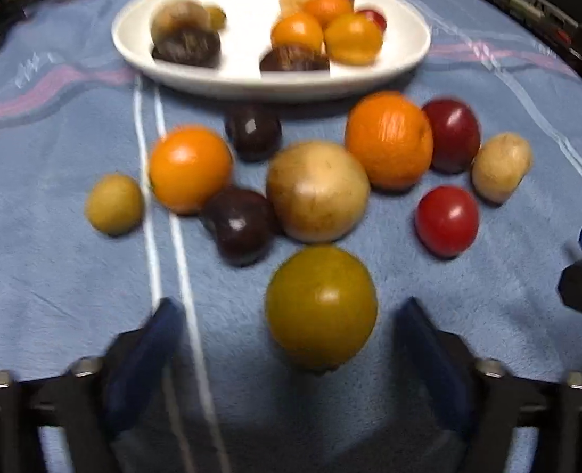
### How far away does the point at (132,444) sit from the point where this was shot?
4 in

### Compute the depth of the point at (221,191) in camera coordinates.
5 in

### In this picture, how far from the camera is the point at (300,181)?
5 in

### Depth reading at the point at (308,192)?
5 in

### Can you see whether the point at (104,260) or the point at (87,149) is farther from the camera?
the point at (87,149)

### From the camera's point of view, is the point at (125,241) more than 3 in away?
yes

